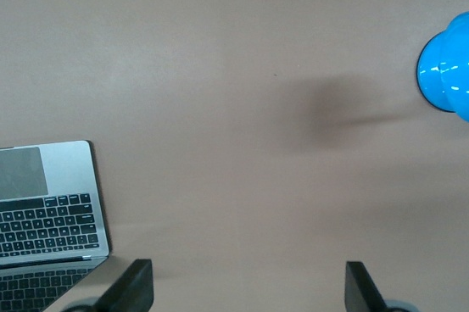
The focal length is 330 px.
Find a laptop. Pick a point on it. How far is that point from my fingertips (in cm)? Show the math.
Where the fingertips would meet: at (251, 268), depth ≈ 16.4 cm
Laptop: at (53, 234), depth ≈ 57.8 cm
Ahead = object depth − fingertip depth = 57.8 − 16.4 = 41.4 cm
Right of the fingertips ≈ -38.0 cm
Down from the fingertips ≈ 9.3 cm
Straight-line distance = √(ahead² + right² + down²) = √(41.4² + (-38.0)² + 9.3²) = 57.0 cm
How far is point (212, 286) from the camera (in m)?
0.605
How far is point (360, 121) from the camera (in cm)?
56.6
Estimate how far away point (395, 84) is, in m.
0.558
